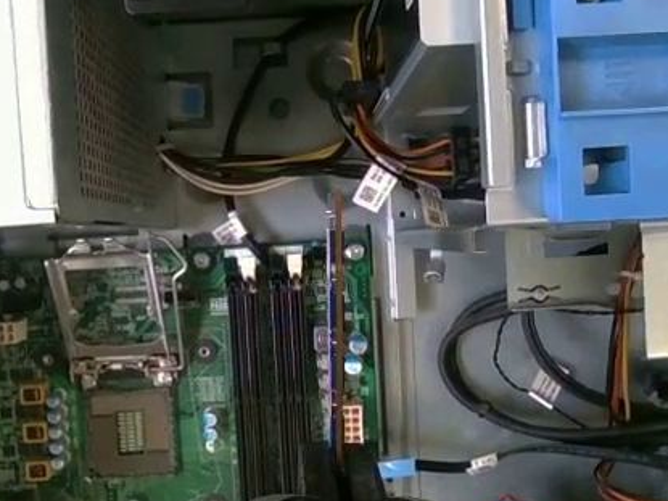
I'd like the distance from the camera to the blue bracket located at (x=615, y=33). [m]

0.15

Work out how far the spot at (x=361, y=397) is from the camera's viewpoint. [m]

0.30

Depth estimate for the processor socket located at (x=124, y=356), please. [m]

0.29

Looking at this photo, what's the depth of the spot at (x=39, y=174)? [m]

0.15

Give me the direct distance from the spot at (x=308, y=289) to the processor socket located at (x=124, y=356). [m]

0.09

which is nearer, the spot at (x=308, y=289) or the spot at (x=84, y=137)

spot at (x=84, y=137)

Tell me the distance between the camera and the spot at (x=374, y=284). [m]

0.31

